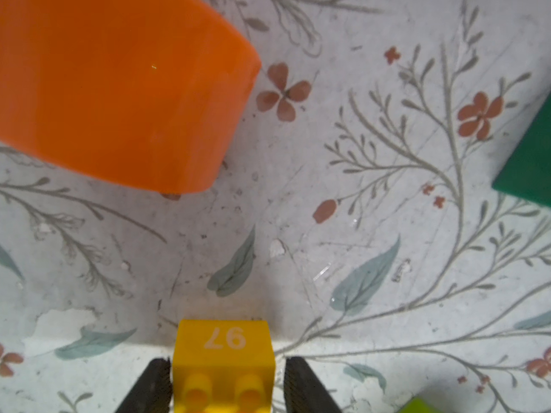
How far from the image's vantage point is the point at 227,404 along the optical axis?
8.1cm

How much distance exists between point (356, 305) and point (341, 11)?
0.275 ft

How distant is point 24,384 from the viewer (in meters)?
0.094

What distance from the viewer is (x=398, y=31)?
8.0cm

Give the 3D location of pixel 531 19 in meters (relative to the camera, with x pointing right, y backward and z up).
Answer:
(0.064, -0.084, 0.044)

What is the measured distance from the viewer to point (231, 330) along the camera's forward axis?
0.304 feet

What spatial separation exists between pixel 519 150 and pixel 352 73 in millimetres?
53

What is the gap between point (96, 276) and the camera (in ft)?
0.281

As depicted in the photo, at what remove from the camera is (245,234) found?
0.089 metres

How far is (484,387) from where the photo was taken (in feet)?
0.402

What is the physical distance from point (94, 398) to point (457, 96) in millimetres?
155

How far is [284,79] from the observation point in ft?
0.257

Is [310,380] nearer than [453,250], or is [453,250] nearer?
[310,380]

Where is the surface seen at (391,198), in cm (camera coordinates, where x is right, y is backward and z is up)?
(3.4, -9.3, 0.2)

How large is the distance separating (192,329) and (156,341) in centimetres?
1.7

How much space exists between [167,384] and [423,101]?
0.108 meters

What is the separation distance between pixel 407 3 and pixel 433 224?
0.059m

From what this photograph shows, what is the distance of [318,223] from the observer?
9.2 centimetres

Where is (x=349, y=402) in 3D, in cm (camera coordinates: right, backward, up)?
(2.8, -11.6, -7.3)
